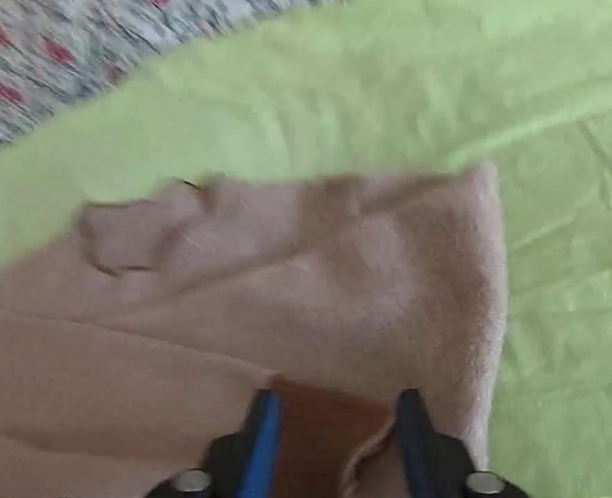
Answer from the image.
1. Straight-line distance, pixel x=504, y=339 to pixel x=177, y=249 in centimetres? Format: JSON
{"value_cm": 20.0}
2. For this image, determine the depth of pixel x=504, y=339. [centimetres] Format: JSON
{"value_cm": 16.2}
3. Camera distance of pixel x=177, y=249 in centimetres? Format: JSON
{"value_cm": 26.8}
